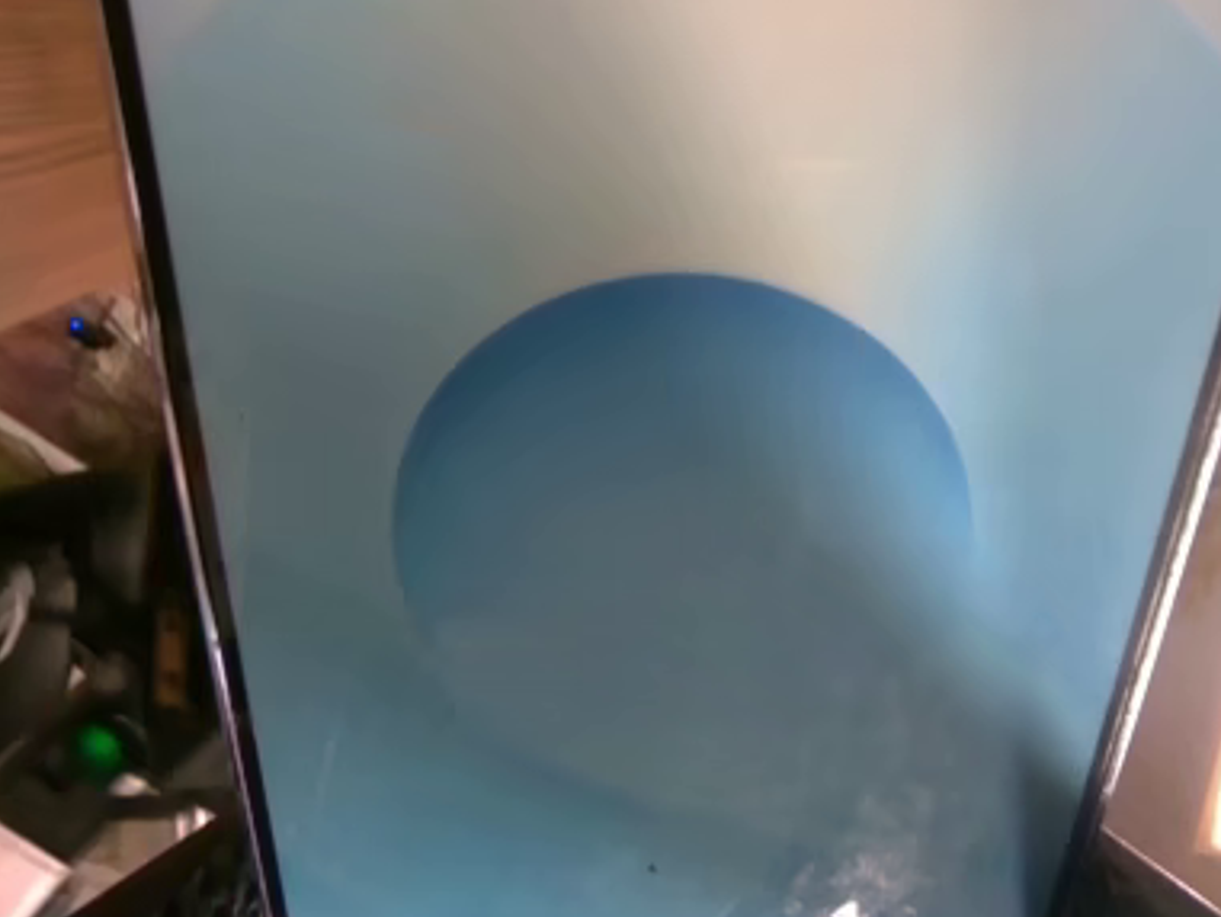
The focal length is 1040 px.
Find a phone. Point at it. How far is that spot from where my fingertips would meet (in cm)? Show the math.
Where the fingertips would meet: at (652, 867), depth ≈ 9.5 cm
Phone: at (713, 238), depth ≈ 6.6 cm
Forward = object depth − fingertip depth = 6.6 − 9.5 = -2.9 cm
Right of the fingertips ≈ 0.4 cm
Down from the fingertips ≈ -5.0 cm
Straight-line distance = √(forward² + right² + down²) = √((-2.9)² + 0.4² + (-5.0)²) = 5.8 cm
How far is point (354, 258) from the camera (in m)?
0.067
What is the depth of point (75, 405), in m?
2.248
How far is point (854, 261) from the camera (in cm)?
6.7
